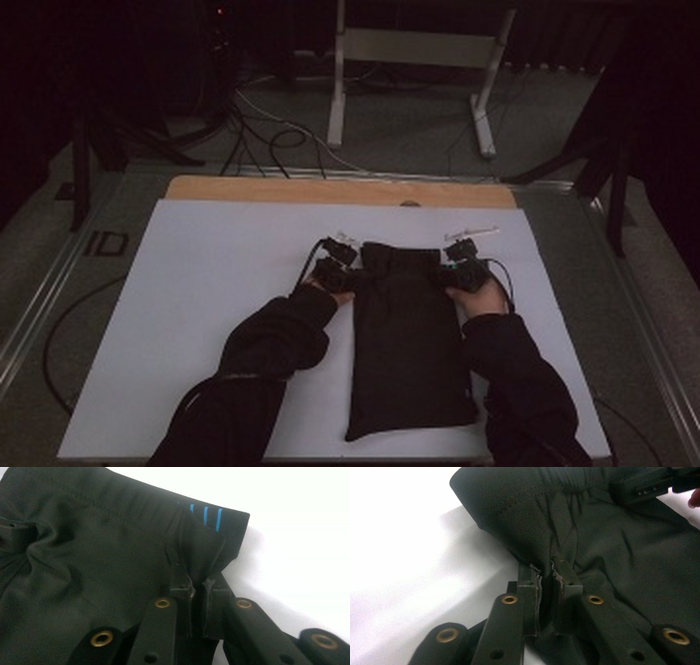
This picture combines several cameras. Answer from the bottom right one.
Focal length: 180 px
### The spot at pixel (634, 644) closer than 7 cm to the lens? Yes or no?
Yes

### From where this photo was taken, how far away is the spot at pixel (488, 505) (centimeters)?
The spot at pixel (488, 505) sits about 9.3 cm away.

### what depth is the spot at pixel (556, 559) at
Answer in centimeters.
I'd estimate 10.1 cm.

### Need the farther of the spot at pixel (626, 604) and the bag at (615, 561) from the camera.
That would be the bag at (615, 561).

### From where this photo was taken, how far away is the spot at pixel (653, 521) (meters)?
Its depth is about 0.184 m.

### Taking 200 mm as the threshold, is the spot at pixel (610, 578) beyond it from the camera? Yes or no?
No

